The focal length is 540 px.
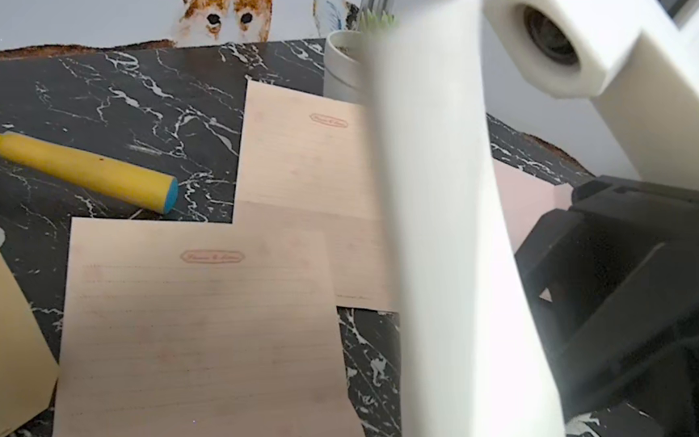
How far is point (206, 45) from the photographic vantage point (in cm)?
69.0

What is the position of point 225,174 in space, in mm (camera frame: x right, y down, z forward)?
(-93, -31, 459)

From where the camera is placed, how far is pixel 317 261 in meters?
0.358

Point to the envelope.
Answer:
(461,275)

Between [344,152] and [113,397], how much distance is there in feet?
0.846

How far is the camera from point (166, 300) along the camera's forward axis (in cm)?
31.4

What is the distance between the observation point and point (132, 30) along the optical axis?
0.621 metres

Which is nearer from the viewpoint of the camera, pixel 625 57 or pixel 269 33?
pixel 625 57

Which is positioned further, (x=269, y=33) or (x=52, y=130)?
(x=269, y=33)

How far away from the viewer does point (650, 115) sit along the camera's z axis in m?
0.125

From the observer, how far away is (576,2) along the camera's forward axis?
10.5 cm

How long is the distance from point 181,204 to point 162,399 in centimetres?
16.4

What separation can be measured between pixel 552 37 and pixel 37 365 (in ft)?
0.887

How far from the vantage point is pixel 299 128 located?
0.471 meters

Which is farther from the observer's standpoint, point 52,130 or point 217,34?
point 217,34

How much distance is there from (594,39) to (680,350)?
0.229ft

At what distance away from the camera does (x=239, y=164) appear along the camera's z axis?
44.8 centimetres

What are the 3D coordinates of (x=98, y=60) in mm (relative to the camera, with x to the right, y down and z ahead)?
(-224, -135, 560)
